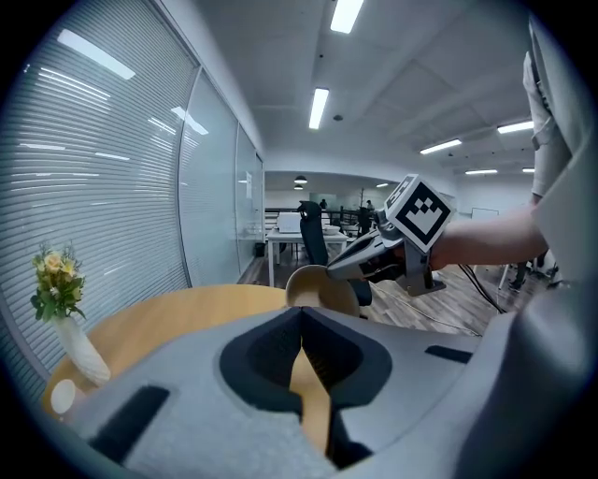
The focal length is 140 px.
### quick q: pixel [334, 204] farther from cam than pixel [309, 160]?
Yes

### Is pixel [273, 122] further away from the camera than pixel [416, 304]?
Yes

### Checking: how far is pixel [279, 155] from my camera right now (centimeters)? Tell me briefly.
359 centimetres or so.

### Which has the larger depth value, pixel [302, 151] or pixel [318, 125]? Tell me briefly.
The farther one is pixel [302, 151].

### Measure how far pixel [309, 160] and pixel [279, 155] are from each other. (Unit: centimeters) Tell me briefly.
roughly 85 centimetres

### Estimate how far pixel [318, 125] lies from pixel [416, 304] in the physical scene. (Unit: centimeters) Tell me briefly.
My estimate is 354 centimetres.

